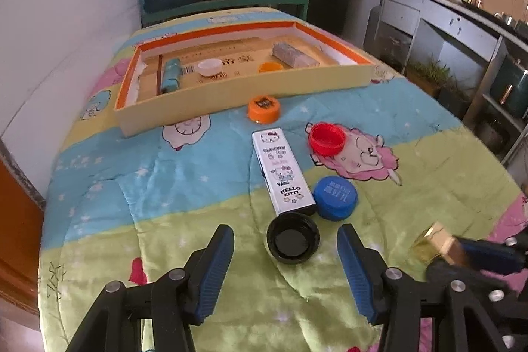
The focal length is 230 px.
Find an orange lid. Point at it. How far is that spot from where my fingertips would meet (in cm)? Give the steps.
Where the fingertips would meet: pixel (286, 229), depth ≈ 13.1 cm
Orange lid: pixel (264, 108), depth ≈ 20.2 cm
Ahead = object depth − fingertip depth = 20.2 − 13.1 = 7.1 cm
Right of the fingertips ≈ -2.0 cm
Down from the fingertips ≈ -8.9 cm
Distance = √(ahead² + right² + down²) = √(7.1² + (-2.0)² + (-8.9)²) = 11.6 cm
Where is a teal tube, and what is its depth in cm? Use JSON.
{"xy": [170, 75], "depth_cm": 23.8}
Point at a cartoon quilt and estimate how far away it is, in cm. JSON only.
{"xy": [140, 193], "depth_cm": 14.5}
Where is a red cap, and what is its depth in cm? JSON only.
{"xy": [327, 138], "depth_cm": 19.4}
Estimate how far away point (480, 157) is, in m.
0.210
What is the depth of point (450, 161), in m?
0.196
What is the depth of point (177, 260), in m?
0.118
